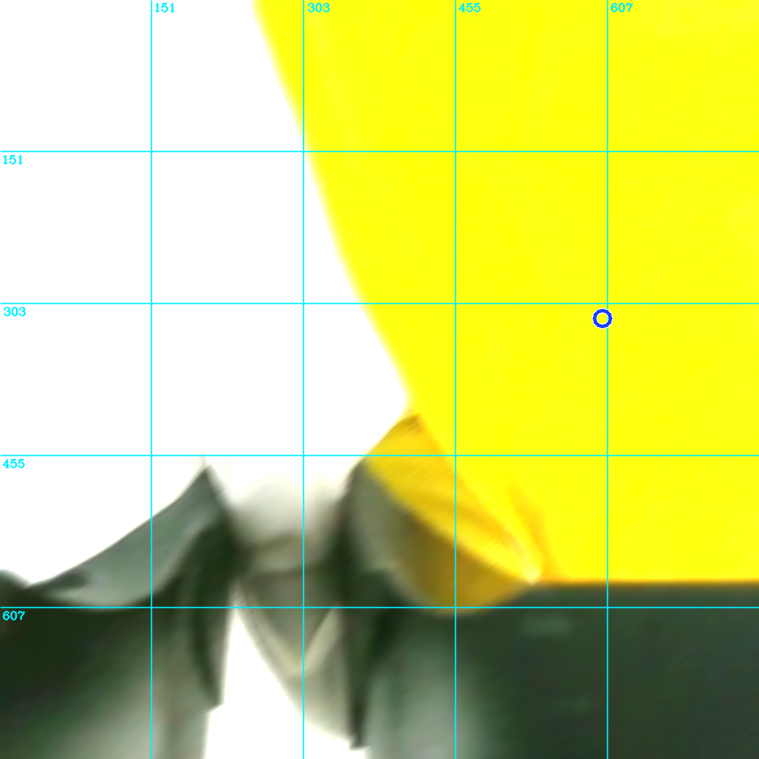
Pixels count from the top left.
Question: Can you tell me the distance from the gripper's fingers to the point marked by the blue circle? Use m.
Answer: About 0.079 m.

